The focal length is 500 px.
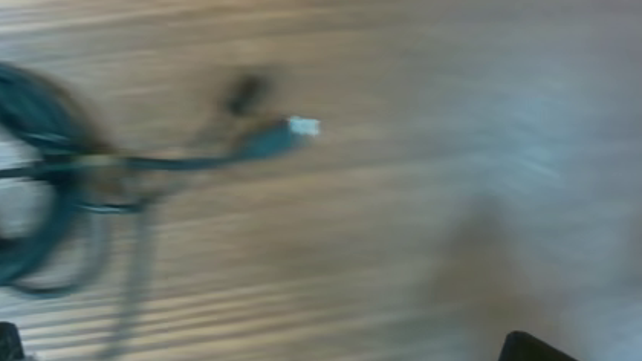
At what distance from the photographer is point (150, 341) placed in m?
0.22

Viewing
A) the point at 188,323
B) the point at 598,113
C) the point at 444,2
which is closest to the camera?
the point at 188,323

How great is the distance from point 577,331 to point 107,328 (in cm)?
23.5

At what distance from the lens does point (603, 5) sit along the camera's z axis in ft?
0.87

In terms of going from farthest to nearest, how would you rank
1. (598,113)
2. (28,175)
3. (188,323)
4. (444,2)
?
1. (598,113)
2. (444,2)
3. (188,323)
4. (28,175)

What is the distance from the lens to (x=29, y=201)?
200 mm

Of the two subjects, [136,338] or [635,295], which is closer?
[136,338]

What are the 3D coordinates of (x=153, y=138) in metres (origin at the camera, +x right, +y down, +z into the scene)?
(-0.074, -0.019, 0.212)

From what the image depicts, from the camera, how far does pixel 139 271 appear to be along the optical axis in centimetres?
21.3

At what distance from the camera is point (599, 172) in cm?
27.0

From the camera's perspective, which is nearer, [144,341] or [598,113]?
[144,341]

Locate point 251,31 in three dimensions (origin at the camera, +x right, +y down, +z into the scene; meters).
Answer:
(-0.032, -0.067, 0.220)

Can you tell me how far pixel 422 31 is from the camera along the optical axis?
0.24 meters

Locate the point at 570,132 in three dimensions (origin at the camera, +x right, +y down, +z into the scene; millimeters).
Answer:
(125, -24, 264)

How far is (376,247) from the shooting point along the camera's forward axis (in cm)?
24.1

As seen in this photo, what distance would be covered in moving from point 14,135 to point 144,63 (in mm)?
63

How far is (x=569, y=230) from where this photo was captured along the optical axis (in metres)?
0.27

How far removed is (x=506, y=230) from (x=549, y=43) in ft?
0.31

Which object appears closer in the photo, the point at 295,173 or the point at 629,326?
the point at 295,173

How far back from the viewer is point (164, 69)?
21.2 centimetres

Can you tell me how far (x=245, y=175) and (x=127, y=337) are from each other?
90mm

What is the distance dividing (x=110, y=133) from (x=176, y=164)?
3.1 cm

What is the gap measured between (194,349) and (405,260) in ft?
0.35
